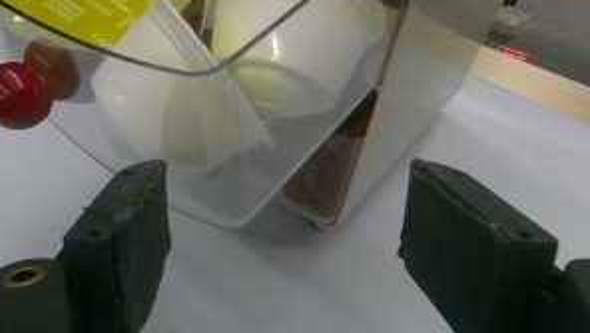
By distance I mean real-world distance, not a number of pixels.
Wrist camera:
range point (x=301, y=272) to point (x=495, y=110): 8.0 in.
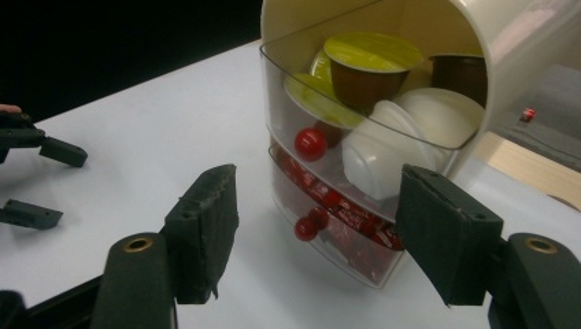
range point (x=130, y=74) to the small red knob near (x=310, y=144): 17.6 in.
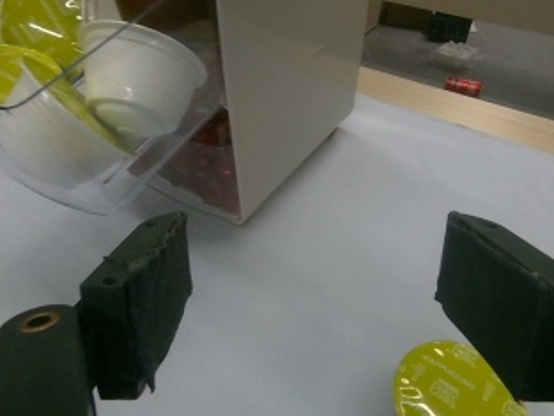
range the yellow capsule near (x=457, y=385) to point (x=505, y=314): 4.2 in.
